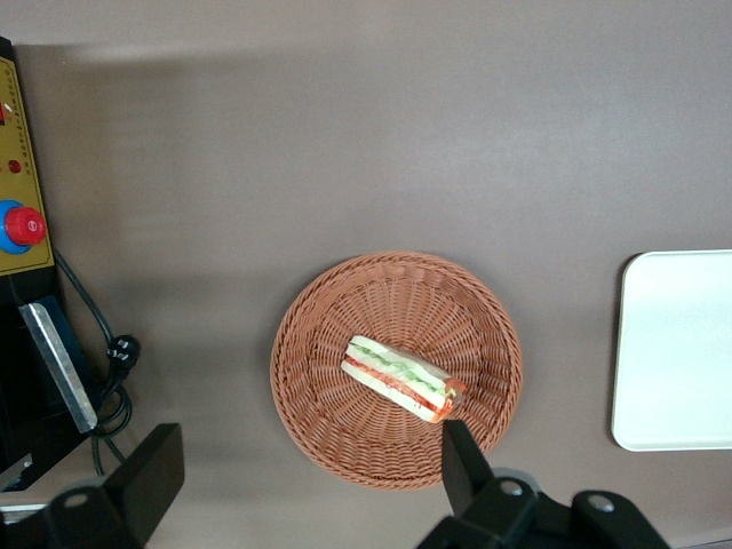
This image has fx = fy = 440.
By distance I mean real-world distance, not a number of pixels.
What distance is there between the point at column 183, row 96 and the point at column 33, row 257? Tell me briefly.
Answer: Roughly 10.1 inches in a straight line.
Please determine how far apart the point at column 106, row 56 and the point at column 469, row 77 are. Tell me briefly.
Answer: Around 16.6 inches.
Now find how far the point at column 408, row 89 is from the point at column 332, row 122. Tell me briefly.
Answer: Best guess: 3.8 inches.
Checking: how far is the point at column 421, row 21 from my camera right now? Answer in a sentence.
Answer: I'd say 19.8 inches.
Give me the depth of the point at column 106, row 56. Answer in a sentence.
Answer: It's 20.2 inches away.
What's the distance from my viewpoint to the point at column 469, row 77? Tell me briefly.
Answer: Approximately 20.2 inches.
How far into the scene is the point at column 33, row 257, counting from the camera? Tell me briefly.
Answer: 20.2 inches, roughly.
